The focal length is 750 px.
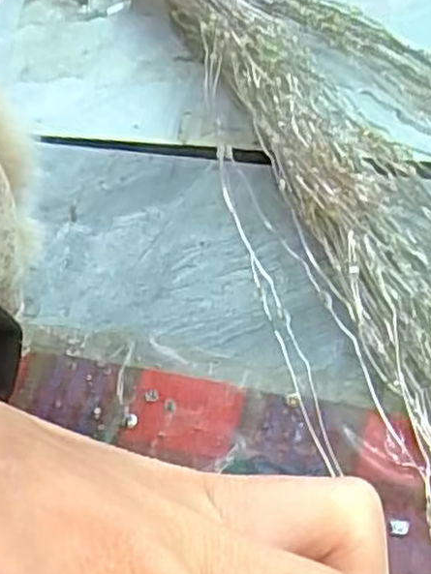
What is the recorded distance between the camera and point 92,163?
21.7cm

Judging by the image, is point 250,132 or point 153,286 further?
point 250,132

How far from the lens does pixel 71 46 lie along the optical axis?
0.834 ft

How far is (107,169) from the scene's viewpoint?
214 millimetres

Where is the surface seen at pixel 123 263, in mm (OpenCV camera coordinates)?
(-23, -5, 192)

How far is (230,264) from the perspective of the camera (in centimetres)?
18.8

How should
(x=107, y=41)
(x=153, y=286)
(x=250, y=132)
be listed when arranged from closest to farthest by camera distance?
(x=153, y=286), (x=250, y=132), (x=107, y=41)

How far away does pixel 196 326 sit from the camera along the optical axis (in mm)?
179

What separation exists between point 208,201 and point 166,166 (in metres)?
0.020

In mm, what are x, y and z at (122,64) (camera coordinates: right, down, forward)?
(-28, -67, 243)

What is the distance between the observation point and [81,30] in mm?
259

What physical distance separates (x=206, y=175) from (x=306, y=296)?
5.0 centimetres

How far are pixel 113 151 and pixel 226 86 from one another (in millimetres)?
36

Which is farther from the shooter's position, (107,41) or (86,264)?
(107,41)

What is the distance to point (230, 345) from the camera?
174 mm

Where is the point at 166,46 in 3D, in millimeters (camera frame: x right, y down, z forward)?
(-15, -73, 245)

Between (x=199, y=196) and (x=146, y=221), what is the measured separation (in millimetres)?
15

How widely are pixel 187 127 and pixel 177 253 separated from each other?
46 mm

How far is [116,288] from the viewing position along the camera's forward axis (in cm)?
18.8

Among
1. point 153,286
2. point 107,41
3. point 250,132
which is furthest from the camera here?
point 107,41

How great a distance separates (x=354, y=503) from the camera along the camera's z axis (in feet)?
0.351

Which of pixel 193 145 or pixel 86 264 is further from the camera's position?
pixel 193 145

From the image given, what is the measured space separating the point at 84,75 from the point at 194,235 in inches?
3.03
